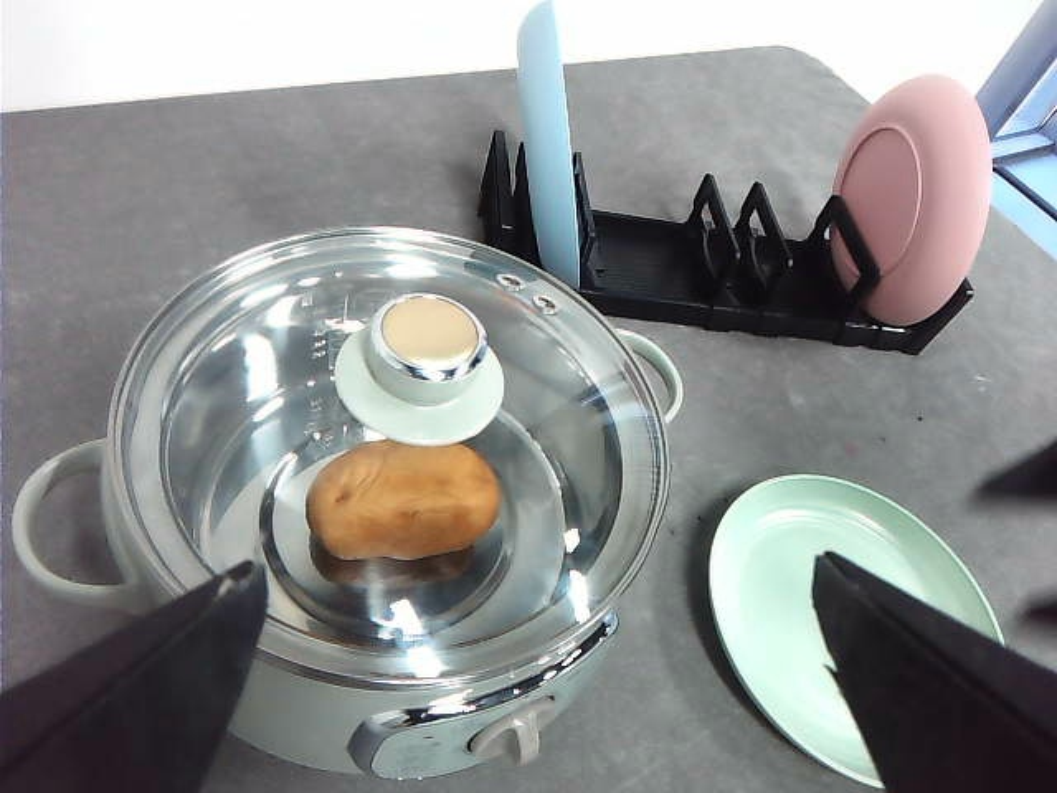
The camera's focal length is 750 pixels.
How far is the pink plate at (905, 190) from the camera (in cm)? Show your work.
Real span: about 17.6 cm
Edges: (893, 88), (944, 300)
Apparent span = sqrt((944 - 893)^2 + (300 - 88)^2) = 218 px
Depth = focal length * real span / apparent span = 750 * 17.6 / 218 = 60.6 cm
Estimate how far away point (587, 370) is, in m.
0.40
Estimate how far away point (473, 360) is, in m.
0.30
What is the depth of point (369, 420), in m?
0.30
